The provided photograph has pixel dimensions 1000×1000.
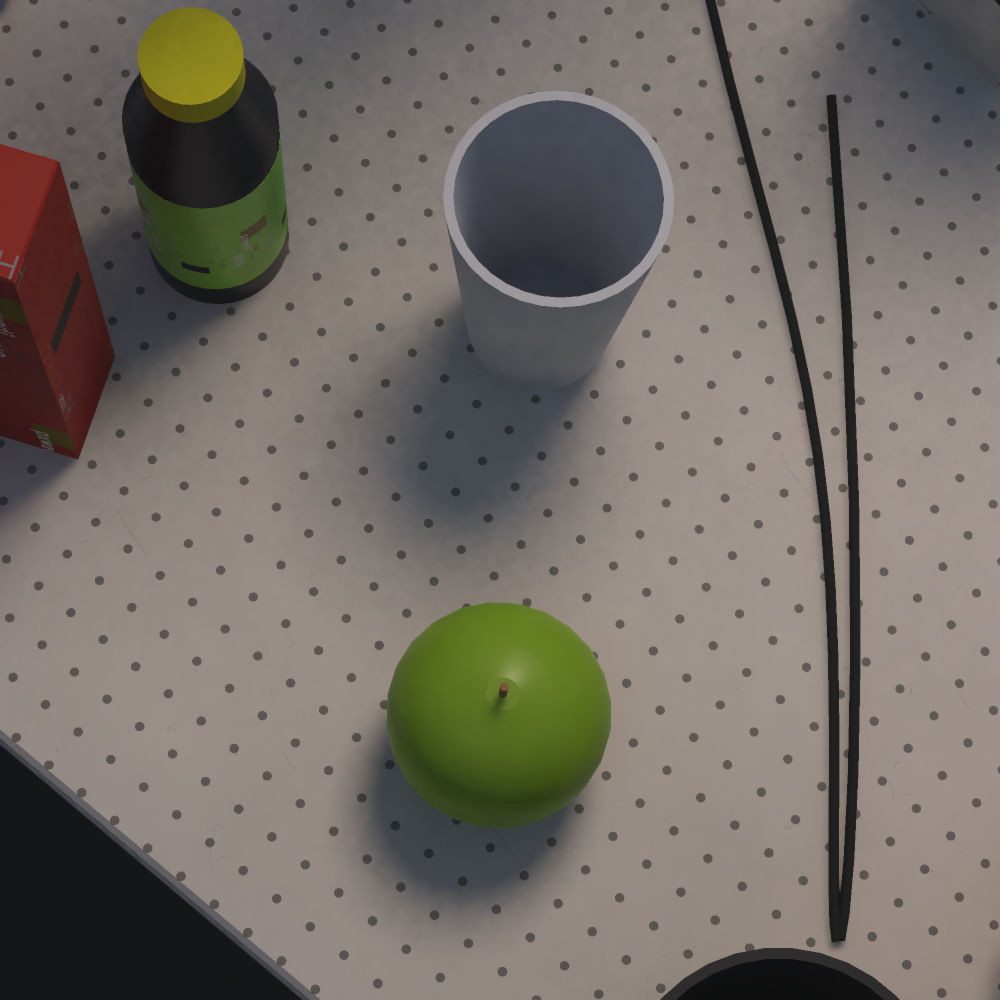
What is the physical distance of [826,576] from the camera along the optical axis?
93.2cm

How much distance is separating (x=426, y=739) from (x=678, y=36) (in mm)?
274

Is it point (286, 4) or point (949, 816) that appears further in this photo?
point (286, 4)

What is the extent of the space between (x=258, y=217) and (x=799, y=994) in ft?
0.95

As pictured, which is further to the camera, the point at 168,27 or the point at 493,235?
the point at 493,235

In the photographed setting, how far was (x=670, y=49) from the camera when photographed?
38.68 inches

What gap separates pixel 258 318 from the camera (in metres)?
0.95

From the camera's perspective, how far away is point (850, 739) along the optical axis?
0.92 metres

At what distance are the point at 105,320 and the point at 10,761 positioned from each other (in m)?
0.89

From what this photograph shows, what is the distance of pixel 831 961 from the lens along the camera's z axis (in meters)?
0.79

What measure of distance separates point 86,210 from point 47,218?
17.2 centimetres

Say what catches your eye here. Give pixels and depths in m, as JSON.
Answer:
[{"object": "cup", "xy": [553, 231], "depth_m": 0.937}]

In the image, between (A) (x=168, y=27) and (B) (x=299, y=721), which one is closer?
(A) (x=168, y=27)

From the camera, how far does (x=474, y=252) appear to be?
91.6 cm

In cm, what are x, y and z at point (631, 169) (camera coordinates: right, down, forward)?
(4.0, -10.0, 87.1)

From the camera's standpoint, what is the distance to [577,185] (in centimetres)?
90.3

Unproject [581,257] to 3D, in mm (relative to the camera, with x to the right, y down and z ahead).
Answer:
(27, -80, 945)

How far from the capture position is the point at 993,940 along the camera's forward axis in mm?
906
